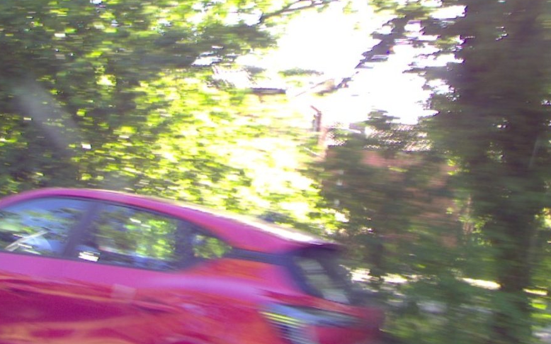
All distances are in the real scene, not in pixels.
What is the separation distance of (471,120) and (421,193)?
2.67 ft

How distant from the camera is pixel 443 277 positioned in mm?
6272

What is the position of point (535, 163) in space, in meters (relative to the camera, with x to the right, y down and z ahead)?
(2.88, -0.09, 7.49)

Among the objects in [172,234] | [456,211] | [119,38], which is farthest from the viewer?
[119,38]

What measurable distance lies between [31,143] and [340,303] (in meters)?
5.79

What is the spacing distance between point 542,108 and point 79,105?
5369 mm

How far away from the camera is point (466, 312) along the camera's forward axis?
6.45 m

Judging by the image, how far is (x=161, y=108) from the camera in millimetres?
7296

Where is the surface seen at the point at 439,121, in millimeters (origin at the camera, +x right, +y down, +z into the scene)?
(1603, -475, 6500)

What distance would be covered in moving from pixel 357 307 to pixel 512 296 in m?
3.60

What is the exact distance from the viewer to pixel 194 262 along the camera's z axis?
343cm

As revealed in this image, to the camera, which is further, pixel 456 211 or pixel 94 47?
pixel 94 47

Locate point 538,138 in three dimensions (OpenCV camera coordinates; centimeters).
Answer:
(292, -36, 755)

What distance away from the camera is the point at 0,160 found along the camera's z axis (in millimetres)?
8179

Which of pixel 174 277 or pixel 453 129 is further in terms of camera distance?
pixel 453 129

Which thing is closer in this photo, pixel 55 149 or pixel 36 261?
pixel 36 261

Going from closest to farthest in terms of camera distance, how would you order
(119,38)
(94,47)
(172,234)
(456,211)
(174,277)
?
1. (174,277)
2. (172,234)
3. (456,211)
4. (94,47)
5. (119,38)

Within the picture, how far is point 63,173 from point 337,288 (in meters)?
5.29

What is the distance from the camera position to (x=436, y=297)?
6287 mm

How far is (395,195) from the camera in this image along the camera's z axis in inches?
252

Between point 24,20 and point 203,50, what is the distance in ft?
7.99

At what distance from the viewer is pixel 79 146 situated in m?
7.62

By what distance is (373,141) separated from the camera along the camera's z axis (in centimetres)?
741
